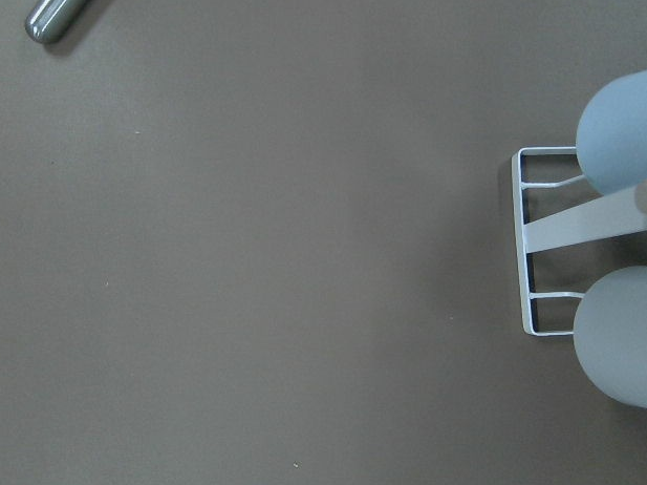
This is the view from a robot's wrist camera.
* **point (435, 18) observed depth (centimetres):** 37.5
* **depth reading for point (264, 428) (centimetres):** 34.7
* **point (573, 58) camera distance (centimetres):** 36.8
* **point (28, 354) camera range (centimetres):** 36.0
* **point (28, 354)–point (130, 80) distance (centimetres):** 22.2
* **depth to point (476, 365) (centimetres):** 34.7
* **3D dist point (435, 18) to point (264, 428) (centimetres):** 33.2
